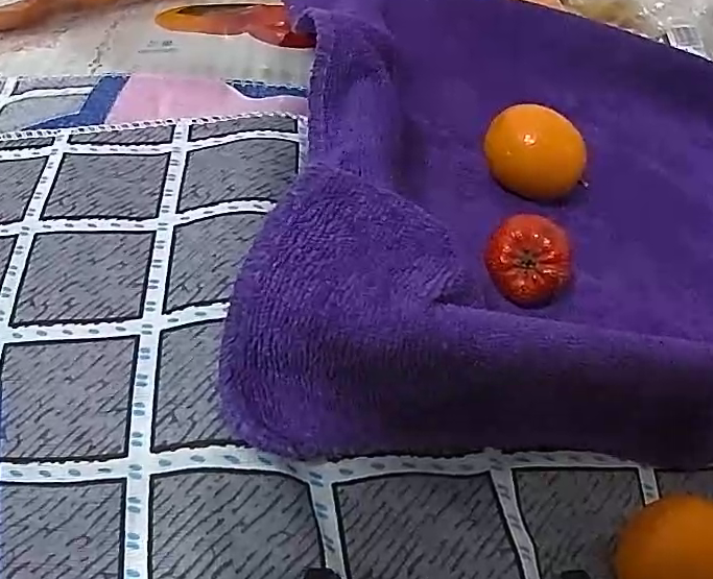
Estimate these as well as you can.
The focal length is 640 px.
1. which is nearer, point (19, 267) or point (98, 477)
Point (98, 477)
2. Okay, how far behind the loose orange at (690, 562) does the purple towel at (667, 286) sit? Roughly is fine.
9 centimetres
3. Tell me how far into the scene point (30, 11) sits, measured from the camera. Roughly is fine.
26 centimetres
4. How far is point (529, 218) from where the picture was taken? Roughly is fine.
17 centimetres
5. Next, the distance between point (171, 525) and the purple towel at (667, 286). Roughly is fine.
17 centimetres
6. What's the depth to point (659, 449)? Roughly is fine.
15 centimetres
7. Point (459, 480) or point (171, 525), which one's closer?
Point (171, 525)
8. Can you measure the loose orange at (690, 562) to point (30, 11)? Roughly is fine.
33 centimetres
